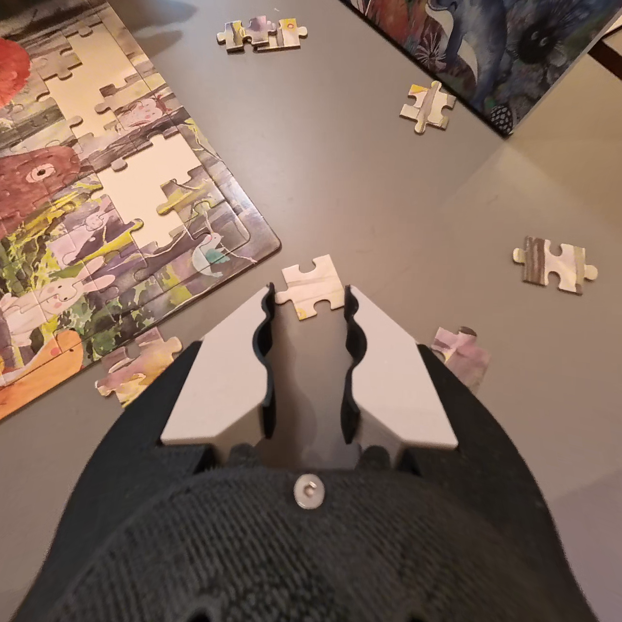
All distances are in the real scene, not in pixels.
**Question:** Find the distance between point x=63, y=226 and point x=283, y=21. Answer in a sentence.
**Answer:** A straight line from point x=63, y=226 to point x=283, y=21 would be 23.1 centimeters long.

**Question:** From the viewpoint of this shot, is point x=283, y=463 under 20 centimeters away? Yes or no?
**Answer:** yes

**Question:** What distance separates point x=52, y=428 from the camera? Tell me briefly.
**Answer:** The distance from the camera to point x=52, y=428 is 13.7 centimeters.

